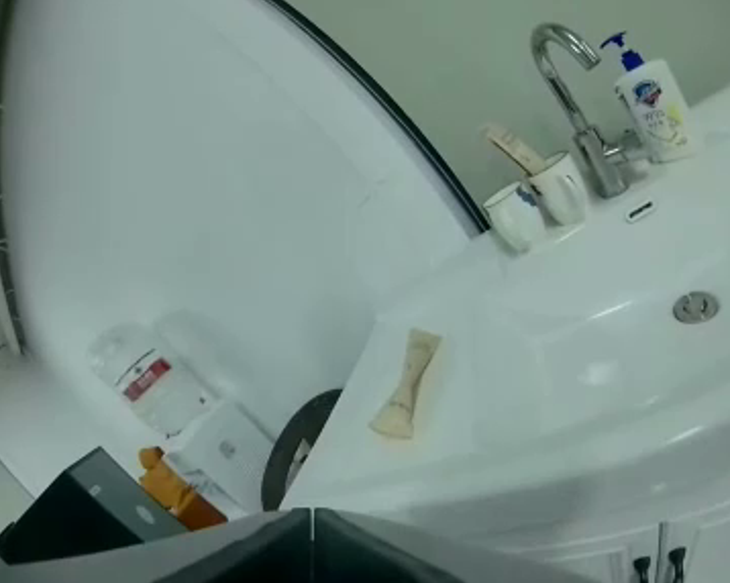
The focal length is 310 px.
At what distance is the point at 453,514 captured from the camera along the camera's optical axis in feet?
0.599

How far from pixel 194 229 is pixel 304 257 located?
0.350 metres

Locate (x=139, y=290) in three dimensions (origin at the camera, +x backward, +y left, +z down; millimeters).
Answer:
(-1011, 858, -35)

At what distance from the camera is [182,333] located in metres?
1.034

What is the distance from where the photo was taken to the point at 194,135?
0.662 metres

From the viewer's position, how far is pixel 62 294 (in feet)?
4.310

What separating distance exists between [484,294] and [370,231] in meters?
0.265

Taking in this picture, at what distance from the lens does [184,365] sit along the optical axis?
1.039 meters

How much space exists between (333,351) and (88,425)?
117.60 inches

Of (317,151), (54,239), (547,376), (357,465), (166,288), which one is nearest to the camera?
(357,465)

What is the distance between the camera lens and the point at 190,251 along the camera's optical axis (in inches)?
32.72

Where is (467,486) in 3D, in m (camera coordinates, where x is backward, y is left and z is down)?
(-0.181, -0.074, 0.129)

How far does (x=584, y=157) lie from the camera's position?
0.432m

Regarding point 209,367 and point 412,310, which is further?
point 209,367

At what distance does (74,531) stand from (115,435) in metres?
2.349

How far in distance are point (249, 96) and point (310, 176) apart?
0.218m

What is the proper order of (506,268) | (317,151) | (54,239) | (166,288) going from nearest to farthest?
(506,268) → (317,151) → (166,288) → (54,239)

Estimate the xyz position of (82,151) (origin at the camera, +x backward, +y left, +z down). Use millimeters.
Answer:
(-793, 935, -536)

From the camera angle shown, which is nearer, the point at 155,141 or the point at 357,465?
the point at 357,465

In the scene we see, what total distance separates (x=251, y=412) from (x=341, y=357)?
57.8cm

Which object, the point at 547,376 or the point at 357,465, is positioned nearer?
the point at 357,465

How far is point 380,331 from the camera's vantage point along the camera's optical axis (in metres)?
0.616

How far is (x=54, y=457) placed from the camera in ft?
5.775
